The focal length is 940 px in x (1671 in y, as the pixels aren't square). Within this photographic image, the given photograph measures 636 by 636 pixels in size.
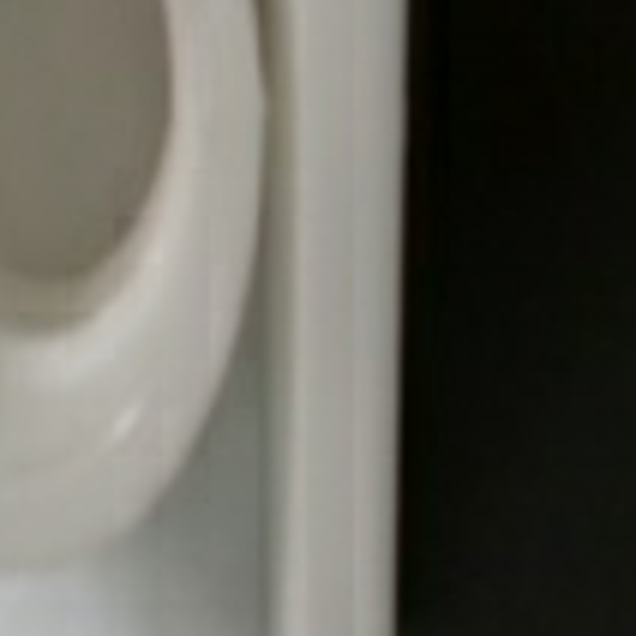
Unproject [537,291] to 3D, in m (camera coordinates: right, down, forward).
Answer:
(0.026, -0.002, 0.113)

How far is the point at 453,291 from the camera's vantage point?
112 mm

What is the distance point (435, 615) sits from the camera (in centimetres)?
11.7

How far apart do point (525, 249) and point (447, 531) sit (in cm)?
2.1

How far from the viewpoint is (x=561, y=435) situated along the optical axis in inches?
4.55

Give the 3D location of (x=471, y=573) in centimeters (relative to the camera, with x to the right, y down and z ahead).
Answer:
(1.9, 1.8, 11.7)

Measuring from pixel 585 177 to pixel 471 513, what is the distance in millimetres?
26

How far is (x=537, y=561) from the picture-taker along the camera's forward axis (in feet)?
0.39

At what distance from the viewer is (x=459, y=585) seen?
0.12 meters

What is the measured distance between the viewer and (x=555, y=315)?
0.372 feet

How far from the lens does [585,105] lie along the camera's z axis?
11.1 cm

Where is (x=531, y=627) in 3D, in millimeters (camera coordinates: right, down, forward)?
(27, 22, 119)

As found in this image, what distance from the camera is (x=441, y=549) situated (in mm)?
116

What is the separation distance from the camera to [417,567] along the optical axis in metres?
0.12

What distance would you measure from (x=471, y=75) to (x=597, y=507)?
3.4cm
